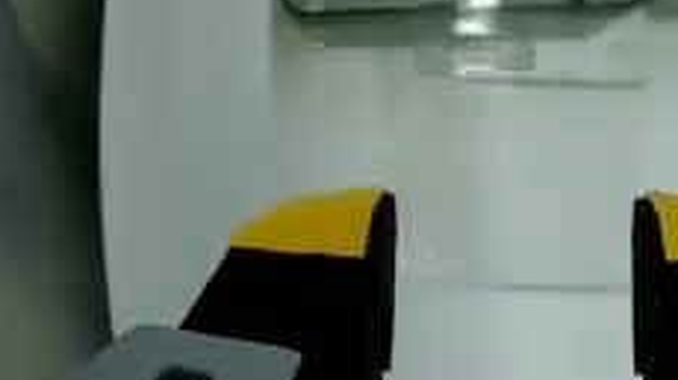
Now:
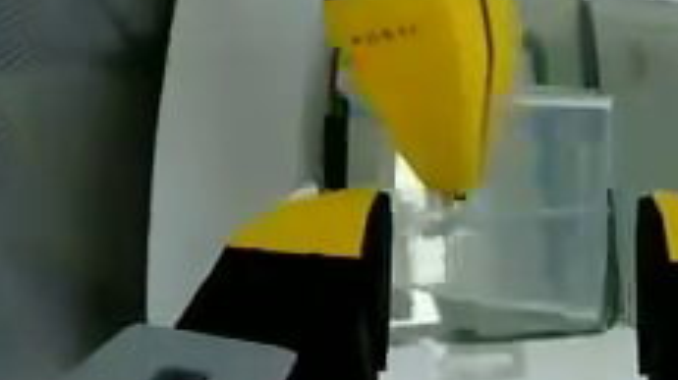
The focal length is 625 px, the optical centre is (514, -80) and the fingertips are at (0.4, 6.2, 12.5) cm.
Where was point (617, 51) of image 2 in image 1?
out of view
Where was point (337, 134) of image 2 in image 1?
out of view
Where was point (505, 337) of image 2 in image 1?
[513, 23]
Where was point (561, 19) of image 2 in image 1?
out of view
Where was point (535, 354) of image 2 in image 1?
[544, 48]
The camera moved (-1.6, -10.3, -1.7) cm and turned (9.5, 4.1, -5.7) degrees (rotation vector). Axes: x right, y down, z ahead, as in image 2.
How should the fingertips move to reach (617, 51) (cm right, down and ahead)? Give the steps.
Match in image 1: out of view, so can't triangulate
Depth ~ 30.6 cm
Right of the camera ~ 5.2 cm
Down from the camera ~ 6.6 cm
From the fingertips = (right, down, depth) - fingertips = (5.2, 6.6, 30.6) - (0.4, 6.2, 12.5) = (4.8, 0.4, 18.1) cm
If I closed now, would that point be between the fingertips? no
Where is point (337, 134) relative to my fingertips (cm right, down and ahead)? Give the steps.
Match in image 1: out of view, so can't triangulate
Depth ~ 22.9 cm
Right of the camera ~ -7.0 cm
Down from the camera ~ 8.4 cm
From the fingertips = (right, down, depth) - fingertips = (-7.0, 8.4, 22.9) - (0.4, 6.2, 12.5) = (-7.4, 2.2, 10.4) cm
If I closed now, would that point be between the fingertips? no
